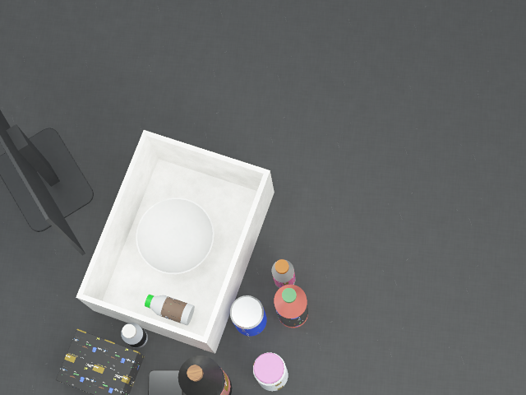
Prompt: Distance between the bottle at <170, 308> and the spot at <72, 81> please
(Unit: feet) Tell me briefly.
Response: Roughly 2.1 ft in a straight line.

Prompt: Depth of the box at <99, 365> from the viewer in feet? Tell me briefly.
Response: The box at <99, 365> sits about 7.5 ft away.

Prompt: What's the z-distance of the spot at <223, 252> from the camera in feet? Tell me briefly.
Response: I'd say 7.9 ft.

Prompt: Depth to the bottle at <170, 308>, please. (Unit: feet) Tell me briefly.
Response: The camera is 7.7 ft from the bottle at <170, 308>.

Prompt: If you measured straight from the box at <99, 365> to the spot at <136, 188> with a ruler, what would you get in feet? Tell me briefly.
Response: About 1.3 ft.

Prompt: How far away from the viewer does the spot at <298, 136> sit in feet? Tell me briefly.
Response: About 8.1 ft.

Prompt: How far is the jar at <270, 371> from where the picture was taken in feet? Tell me briefly.
Response: That's 7.2 ft.

